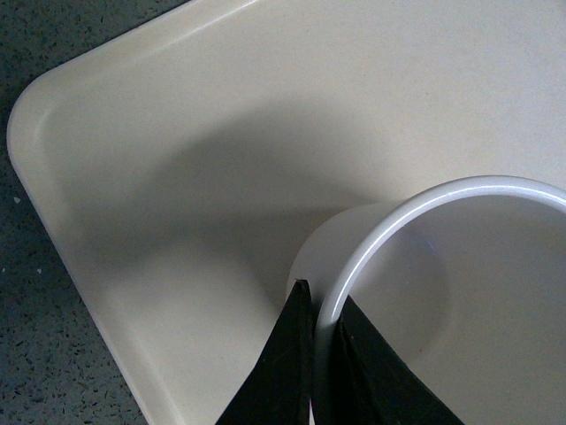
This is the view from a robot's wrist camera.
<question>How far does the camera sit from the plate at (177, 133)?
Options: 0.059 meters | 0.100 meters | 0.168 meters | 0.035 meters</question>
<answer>0.168 meters</answer>
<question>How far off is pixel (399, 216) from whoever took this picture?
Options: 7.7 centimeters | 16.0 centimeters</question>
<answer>7.7 centimeters</answer>
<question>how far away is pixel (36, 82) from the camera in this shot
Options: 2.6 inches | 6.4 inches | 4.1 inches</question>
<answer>6.4 inches</answer>
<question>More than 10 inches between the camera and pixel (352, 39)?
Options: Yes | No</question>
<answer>No</answer>
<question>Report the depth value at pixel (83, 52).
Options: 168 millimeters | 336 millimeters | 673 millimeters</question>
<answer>168 millimeters</answer>
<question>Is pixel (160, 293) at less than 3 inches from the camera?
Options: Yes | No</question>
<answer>No</answer>
